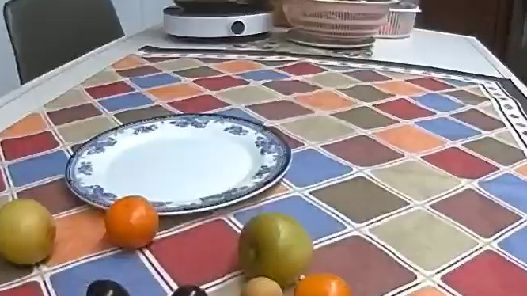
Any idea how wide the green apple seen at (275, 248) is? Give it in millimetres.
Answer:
Approximately 47 millimetres
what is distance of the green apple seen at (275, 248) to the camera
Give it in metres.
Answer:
Approximately 0.298 metres
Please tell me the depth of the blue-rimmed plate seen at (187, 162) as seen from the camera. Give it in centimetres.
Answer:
Approximately 47.3 centimetres
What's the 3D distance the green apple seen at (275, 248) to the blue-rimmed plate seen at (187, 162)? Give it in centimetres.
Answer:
Approximately 20.8 centimetres
